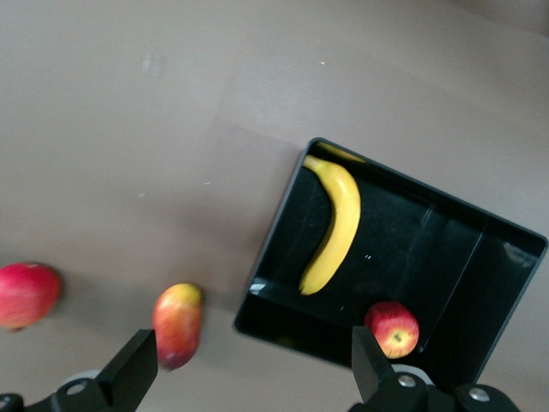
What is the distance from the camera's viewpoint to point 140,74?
0.417 m

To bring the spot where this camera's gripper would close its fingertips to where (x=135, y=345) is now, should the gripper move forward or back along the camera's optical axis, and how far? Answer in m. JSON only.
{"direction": "back", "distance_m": 0.033}

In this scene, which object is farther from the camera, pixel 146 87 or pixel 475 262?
pixel 475 262

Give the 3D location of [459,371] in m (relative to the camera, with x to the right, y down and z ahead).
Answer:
(0.248, 0.220, 0.449)

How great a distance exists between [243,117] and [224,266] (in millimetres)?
208

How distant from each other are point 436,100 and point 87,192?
0.487m

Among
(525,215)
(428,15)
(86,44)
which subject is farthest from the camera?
(525,215)

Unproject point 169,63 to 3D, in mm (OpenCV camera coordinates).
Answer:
(-136, -184, 418)

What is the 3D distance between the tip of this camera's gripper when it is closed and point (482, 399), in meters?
0.099

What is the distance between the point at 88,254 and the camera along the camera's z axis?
1.486 ft

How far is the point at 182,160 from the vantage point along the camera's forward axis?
0.441m

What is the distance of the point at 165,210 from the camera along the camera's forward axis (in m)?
0.450

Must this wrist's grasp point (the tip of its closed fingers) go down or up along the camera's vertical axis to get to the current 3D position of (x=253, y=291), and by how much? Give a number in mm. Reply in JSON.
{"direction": "down", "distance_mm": 57}

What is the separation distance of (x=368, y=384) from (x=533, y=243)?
1.280 feet

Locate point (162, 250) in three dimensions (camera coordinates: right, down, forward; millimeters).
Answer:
(-159, 56, 460)

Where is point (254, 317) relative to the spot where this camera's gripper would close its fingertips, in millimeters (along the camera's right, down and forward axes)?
(-20, 78, 270)

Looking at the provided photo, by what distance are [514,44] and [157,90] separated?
0.481 meters

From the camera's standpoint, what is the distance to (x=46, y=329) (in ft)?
1.533

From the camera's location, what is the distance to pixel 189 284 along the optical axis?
0.453 meters

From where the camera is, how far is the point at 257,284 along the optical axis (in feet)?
1.584

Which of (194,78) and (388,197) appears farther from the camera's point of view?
(388,197)

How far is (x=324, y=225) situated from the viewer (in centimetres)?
47.4

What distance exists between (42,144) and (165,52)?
0.198m

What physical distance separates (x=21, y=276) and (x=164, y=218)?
181mm

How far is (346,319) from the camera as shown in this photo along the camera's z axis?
0.504 metres

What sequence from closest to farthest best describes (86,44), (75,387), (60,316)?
1. (75,387)
2. (86,44)
3. (60,316)
